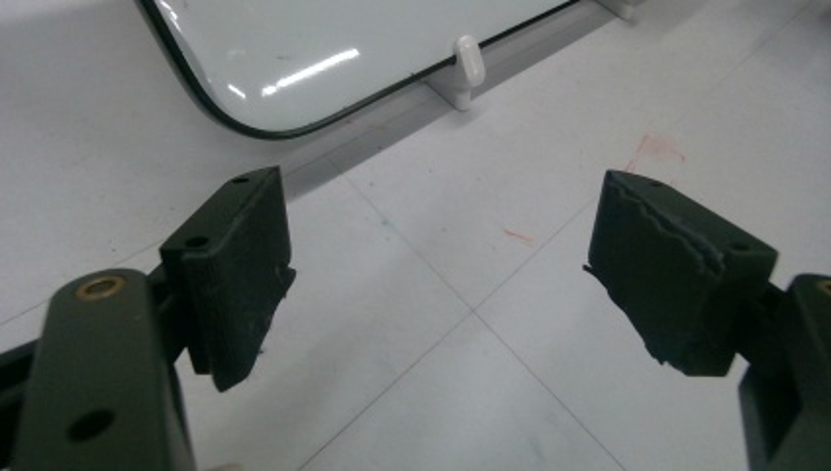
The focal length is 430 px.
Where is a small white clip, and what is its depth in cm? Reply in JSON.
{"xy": [453, 83], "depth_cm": 20.5}
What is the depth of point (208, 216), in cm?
8.0
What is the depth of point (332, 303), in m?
0.152
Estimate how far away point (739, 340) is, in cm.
7.5
